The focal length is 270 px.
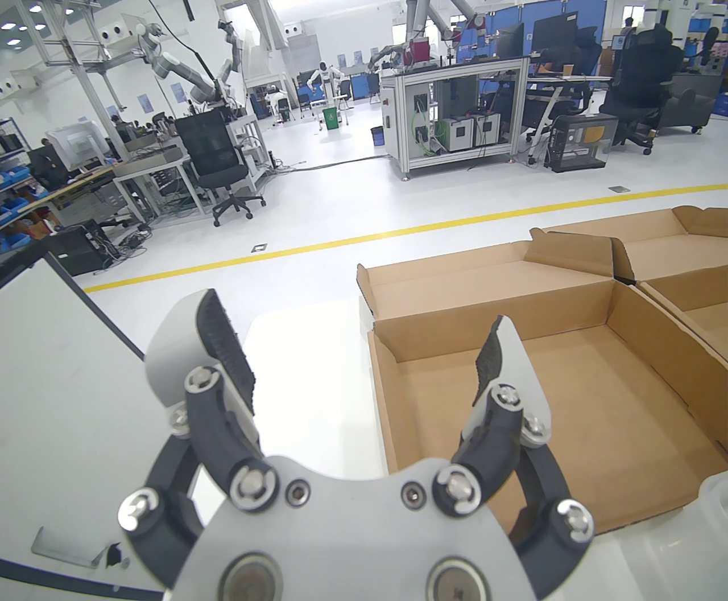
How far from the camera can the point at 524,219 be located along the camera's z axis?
76.67 inches

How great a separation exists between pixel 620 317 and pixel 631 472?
0.188m

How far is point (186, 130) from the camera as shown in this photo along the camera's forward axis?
258.6 centimetres

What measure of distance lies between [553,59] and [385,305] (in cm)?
333.5

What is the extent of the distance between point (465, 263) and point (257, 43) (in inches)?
227.26

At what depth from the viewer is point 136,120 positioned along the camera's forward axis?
342.8cm

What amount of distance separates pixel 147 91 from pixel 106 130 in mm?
1367

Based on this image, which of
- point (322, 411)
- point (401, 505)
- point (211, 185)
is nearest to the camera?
point (401, 505)

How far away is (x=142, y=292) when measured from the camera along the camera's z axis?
206.0 centimetres

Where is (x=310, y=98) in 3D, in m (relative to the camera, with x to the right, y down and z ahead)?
(-0.989, -4.541, 5.831)

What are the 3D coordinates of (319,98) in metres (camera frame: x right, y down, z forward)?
(-0.775, -4.522, 5.828)

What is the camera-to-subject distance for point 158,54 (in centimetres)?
236.8

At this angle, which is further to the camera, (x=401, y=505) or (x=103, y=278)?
(x=103, y=278)

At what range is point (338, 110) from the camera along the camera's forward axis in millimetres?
5382

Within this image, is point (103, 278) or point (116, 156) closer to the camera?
point (103, 278)

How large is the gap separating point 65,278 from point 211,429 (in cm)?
56.2

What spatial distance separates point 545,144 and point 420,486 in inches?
142.76

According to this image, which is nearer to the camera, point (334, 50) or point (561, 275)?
point (561, 275)

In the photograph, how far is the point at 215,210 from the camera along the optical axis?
9.678 feet

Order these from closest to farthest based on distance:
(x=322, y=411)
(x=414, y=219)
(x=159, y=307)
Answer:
(x=322, y=411), (x=159, y=307), (x=414, y=219)

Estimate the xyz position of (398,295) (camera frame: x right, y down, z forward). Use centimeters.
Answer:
(7.0, -1.4, 43.8)

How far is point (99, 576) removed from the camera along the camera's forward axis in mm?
289

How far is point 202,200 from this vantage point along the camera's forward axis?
131.67 inches
